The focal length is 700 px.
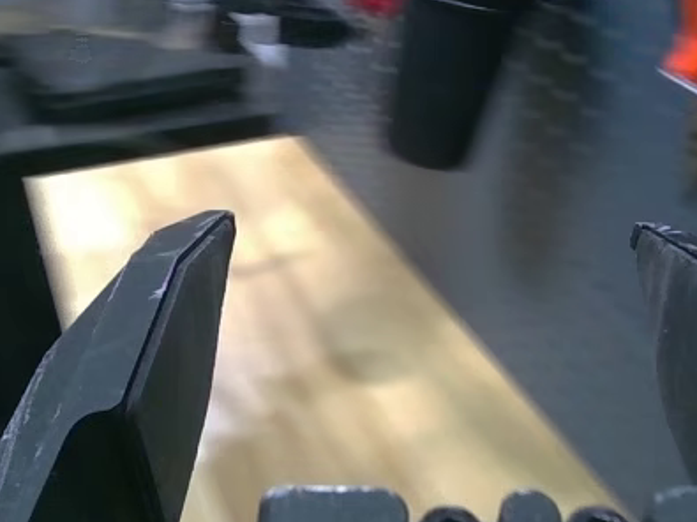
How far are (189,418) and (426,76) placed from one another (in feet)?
0.979

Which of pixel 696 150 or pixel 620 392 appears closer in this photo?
pixel 696 150

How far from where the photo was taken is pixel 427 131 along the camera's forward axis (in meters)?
0.387

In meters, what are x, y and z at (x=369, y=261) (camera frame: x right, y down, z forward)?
(0.020, 0.000, 0.655)

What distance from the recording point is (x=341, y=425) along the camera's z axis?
0.505 metres

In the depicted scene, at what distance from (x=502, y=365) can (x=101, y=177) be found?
448 mm

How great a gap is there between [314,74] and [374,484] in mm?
452

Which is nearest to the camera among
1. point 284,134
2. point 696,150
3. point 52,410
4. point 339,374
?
point 52,410

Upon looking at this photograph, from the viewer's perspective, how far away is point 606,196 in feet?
1.343

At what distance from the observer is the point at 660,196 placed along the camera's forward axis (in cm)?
37.4

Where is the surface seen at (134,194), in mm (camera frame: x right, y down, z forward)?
(-215, -67, 709)

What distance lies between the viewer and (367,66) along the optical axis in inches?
25.20

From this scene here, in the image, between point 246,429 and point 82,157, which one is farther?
point 82,157

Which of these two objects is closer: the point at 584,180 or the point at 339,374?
the point at 584,180

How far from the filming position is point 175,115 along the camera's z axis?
1.057 meters

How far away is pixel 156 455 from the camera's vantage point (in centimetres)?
9.1

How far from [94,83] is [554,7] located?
795 mm

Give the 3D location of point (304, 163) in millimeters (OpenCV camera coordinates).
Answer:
(-50, -111, 788)

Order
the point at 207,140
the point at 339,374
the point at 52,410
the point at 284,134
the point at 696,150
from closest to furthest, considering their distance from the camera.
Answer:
the point at 52,410
the point at 696,150
the point at 339,374
the point at 284,134
the point at 207,140

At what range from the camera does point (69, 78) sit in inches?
40.41

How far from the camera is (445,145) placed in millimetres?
391

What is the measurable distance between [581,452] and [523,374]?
6.9 centimetres

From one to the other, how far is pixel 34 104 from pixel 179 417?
103.8 cm
